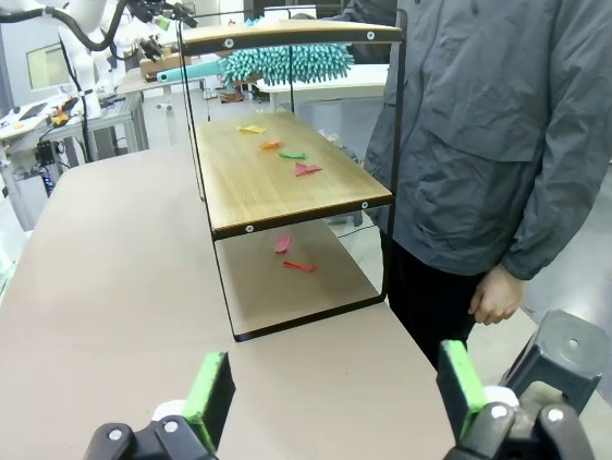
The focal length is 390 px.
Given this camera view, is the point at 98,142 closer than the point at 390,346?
No

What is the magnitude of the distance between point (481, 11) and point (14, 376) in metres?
0.809

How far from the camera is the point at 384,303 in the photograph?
51.4cm

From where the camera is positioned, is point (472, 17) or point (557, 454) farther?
point (472, 17)

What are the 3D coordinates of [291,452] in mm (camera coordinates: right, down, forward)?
(-16, 216, 339)

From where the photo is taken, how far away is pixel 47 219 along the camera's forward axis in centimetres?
76.4

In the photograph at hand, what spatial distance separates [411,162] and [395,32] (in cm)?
33.2

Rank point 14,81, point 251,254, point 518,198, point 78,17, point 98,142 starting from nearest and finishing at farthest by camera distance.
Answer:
point 518,198 < point 251,254 < point 78,17 < point 98,142 < point 14,81

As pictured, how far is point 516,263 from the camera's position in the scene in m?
0.540

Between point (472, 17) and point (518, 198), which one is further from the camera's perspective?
point (518, 198)

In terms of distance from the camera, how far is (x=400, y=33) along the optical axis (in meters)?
0.335

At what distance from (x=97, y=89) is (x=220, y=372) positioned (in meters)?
2.883

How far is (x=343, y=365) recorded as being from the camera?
1.412 ft

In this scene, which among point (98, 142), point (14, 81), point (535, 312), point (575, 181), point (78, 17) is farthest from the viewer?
point (14, 81)

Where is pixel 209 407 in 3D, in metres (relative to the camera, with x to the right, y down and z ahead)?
(-0.029, 0.053, 0.108)

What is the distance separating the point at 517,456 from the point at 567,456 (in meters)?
0.019

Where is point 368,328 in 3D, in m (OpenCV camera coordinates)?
(0.078, 0.124, 0.479)

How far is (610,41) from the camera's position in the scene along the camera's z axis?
0.329 meters

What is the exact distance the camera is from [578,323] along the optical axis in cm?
97.4

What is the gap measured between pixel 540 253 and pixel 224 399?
0.533 metres

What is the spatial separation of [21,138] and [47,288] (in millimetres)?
2096

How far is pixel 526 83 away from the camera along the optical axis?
1.451 ft

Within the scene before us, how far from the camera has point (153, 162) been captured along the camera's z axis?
3.258ft
